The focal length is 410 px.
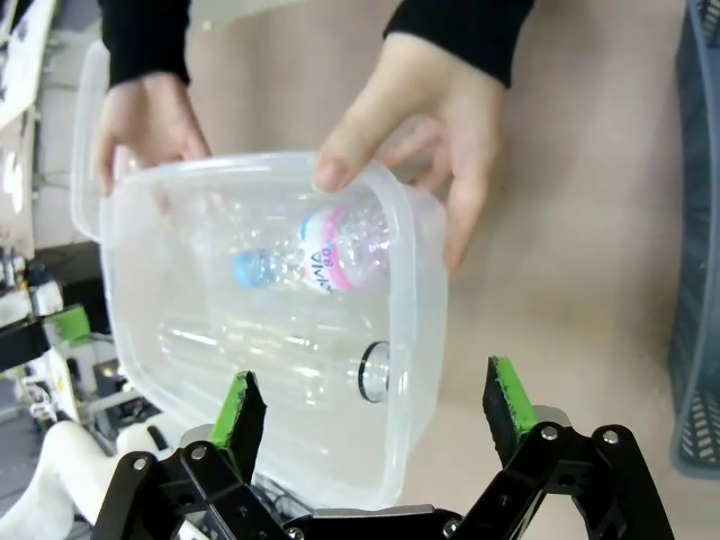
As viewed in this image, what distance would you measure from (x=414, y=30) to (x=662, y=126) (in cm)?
21.8

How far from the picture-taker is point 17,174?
1.180 m

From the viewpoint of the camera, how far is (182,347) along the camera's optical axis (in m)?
0.395

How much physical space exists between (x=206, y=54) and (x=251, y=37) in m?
0.098

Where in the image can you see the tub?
(417, 293)

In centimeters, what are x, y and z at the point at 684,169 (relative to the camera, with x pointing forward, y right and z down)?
(23.8, 25.2, -8.5)

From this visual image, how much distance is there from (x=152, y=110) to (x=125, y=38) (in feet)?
0.243

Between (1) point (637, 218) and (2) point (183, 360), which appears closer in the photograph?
(1) point (637, 218)

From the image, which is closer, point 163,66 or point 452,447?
point 163,66

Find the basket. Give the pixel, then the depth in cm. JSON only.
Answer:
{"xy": [700, 280], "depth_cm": 17.7}

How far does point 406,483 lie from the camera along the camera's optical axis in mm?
427

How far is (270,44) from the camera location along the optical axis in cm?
43.5

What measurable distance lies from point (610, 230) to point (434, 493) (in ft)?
1.075

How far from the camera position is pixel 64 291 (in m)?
1.361

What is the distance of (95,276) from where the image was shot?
1489mm

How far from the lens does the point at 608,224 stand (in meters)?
0.282

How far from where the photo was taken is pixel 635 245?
27.2cm

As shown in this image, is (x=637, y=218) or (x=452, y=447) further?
(x=452, y=447)

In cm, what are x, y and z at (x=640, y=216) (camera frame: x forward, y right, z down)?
(26.6, 22.0, -4.9)
